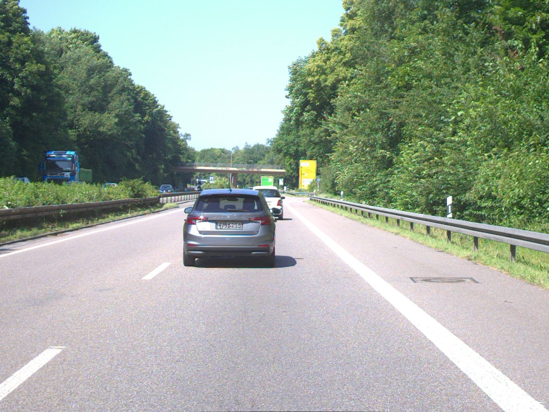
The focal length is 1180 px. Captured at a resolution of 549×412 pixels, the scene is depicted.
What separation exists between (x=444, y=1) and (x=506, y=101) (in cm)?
1320

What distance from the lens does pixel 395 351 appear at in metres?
10.9

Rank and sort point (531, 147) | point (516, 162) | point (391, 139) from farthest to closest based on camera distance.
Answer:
point (391, 139) > point (531, 147) > point (516, 162)

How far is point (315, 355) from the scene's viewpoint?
10631mm

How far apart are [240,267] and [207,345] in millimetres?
10606

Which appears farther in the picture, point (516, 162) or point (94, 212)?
point (94, 212)

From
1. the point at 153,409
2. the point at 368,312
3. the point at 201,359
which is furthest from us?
the point at 368,312

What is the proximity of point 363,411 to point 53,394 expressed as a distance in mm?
2325

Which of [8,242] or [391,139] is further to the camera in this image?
[391,139]

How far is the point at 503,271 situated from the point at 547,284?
2.57m

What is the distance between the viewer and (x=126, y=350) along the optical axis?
35.6 feet

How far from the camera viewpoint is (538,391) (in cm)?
885

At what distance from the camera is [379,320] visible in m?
13.4

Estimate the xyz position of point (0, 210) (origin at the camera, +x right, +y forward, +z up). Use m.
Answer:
(-6.96, 29.89, -0.12)

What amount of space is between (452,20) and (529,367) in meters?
36.7

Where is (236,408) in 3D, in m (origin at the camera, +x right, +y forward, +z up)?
(-0.26, 8.07, -1.38)

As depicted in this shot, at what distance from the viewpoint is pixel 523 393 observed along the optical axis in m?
8.72

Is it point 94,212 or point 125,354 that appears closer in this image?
point 125,354

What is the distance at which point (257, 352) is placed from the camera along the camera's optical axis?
35.4 feet

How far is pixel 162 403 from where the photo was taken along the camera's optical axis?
27.2 feet

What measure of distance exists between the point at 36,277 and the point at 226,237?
3.34 metres

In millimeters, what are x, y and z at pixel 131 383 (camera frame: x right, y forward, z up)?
(-1106, 9093, -1361)

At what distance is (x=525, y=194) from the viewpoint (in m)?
29.5
